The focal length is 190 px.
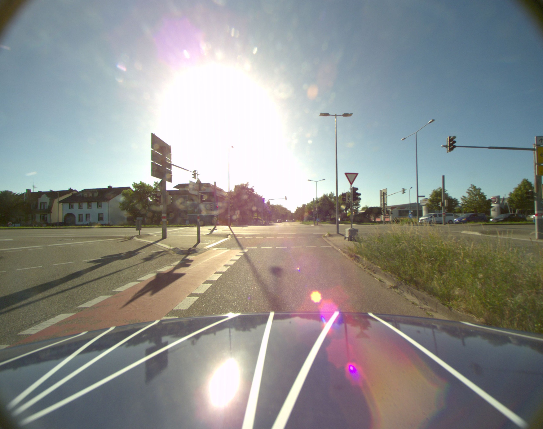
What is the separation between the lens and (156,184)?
4660 cm

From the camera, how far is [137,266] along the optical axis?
21.5 feet

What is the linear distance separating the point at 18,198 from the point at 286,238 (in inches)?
2957

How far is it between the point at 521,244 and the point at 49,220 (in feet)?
268

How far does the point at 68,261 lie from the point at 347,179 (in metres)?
13.3

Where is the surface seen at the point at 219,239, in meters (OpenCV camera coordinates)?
(-3.54, 1.53, 12.73)

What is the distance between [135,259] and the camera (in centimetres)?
757

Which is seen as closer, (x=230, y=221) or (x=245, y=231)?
(x=245, y=231)

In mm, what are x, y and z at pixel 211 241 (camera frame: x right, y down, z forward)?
(-3799, 1570, 11886)

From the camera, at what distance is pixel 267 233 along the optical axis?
54.8ft

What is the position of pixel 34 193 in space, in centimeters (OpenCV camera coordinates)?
(-7023, -684, 5629)

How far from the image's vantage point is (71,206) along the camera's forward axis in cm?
4867

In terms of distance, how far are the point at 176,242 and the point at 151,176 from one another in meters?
4.61

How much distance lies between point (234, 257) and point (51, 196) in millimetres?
73469

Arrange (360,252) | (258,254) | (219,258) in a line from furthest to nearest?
(258,254) > (219,258) > (360,252)

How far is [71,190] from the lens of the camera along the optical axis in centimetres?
5410

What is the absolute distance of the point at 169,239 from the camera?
1329 cm

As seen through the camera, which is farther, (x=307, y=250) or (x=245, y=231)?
(x=245, y=231)

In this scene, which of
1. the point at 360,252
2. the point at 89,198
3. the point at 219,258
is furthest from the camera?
the point at 89,198

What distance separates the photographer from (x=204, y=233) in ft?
56.2

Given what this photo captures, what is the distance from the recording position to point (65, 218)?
4884 centimetres

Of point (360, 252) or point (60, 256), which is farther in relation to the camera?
point (60, 256)

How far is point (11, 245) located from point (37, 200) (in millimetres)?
62364
